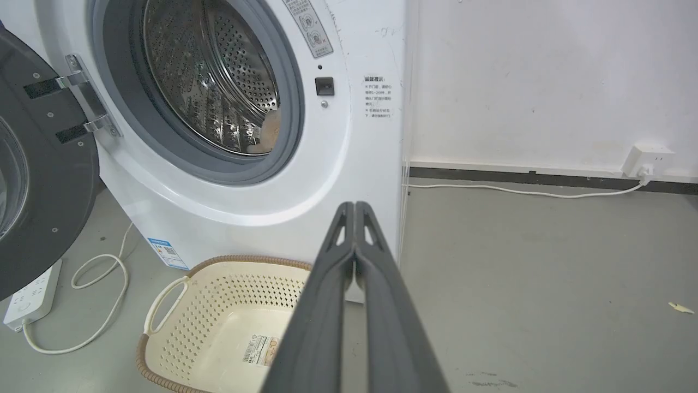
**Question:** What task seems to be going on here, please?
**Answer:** Loading or unloading a washing machine

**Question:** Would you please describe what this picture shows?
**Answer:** A gripper points toward a white front-loading washing machine, with a cream basket on the grey floor in front of it and a cable running along the wall.

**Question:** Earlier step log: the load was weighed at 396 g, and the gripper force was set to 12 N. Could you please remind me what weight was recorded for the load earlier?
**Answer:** The load was recorded at 396 g.

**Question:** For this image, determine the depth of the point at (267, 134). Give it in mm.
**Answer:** 635 millimeters

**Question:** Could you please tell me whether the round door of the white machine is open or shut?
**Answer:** Wide open

